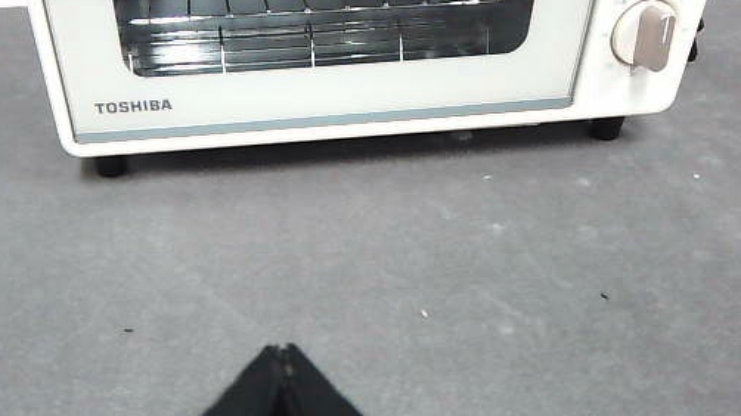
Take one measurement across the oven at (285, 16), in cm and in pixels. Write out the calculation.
Real size ≈ 35.6 cm
Endpoints: (31, 16), (700, 16)
Size in pixels = 700 - 31 = 669 px
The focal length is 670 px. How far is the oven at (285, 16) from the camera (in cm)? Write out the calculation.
Depth = focal length * real size / size in pixels = 670 * 35.6 / 669 = 35.7 cm
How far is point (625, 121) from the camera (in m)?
0.452
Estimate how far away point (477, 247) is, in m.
0.342
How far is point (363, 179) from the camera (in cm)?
40.0
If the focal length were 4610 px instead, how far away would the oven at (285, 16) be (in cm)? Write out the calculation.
Depth = focal length * real size / size in pixels = 4610 * 35.6 / 669 = 245.3 cm
